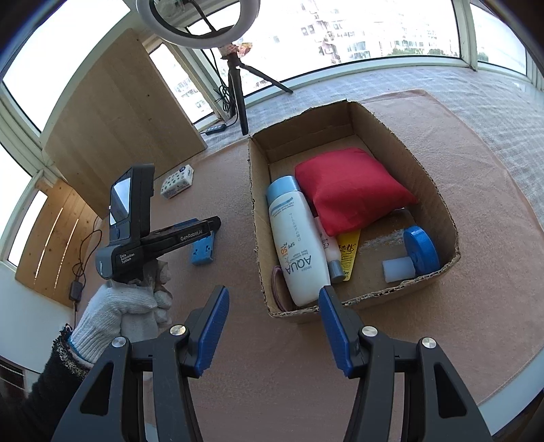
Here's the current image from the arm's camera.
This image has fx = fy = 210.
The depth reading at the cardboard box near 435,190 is 5.5 inches.
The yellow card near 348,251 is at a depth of 7.9 inches.
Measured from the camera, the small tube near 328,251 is 7.4 inches away.
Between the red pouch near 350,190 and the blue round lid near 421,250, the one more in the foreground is the blue round lid.
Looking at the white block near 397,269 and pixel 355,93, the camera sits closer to the white block near 397,269.
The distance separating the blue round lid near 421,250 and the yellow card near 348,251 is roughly 3.1 inches.
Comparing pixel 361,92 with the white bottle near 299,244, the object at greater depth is pixel 361,92.
